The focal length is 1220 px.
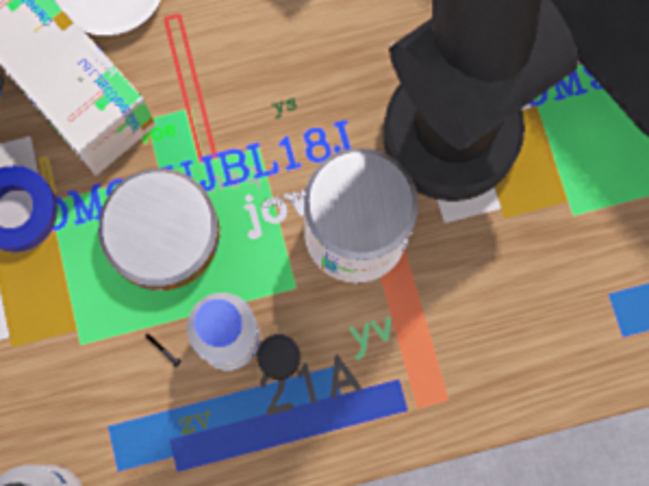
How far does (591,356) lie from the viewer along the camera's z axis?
878 millimetres

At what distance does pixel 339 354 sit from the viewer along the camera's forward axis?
2.878 ft

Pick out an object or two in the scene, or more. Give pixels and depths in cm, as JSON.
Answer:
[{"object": "cap", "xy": [278, 356], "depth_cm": 85.3}]

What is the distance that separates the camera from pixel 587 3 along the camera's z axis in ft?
3.001

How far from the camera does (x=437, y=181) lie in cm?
86.4

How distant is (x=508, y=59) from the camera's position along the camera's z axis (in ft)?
2.204

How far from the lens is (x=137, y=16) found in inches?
35.81
